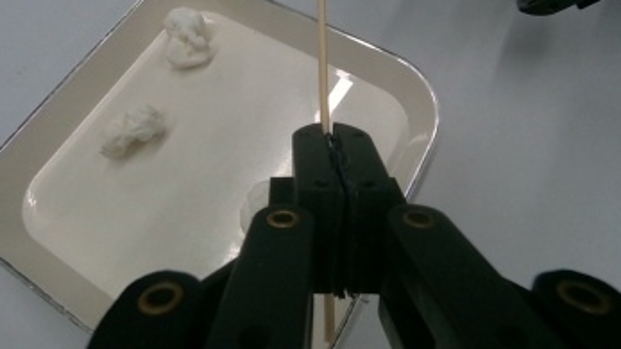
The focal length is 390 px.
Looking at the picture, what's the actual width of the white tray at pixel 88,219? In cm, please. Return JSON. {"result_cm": 9.7}
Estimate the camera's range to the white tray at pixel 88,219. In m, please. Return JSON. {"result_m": 0.161}
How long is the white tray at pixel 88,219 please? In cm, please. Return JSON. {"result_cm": 15.1}
